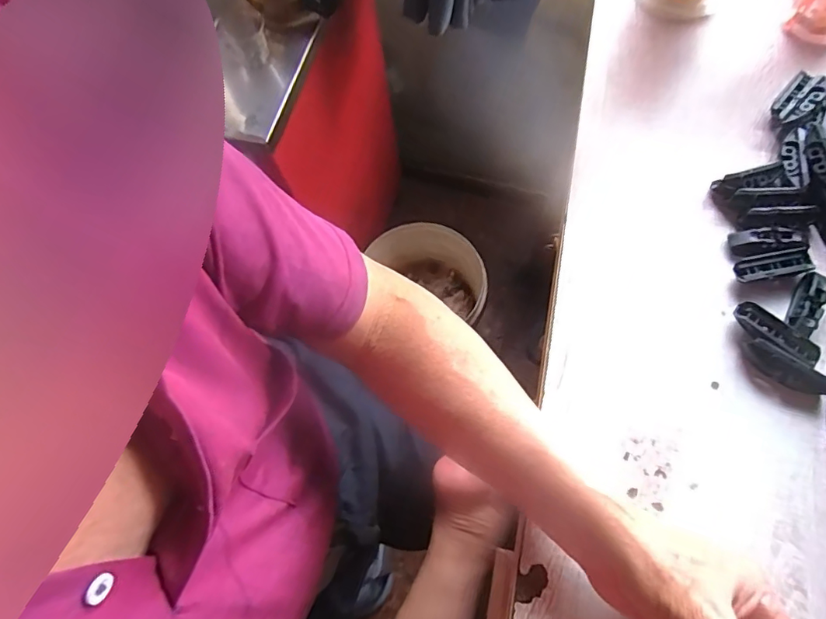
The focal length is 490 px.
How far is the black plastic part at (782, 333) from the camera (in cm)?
40.5
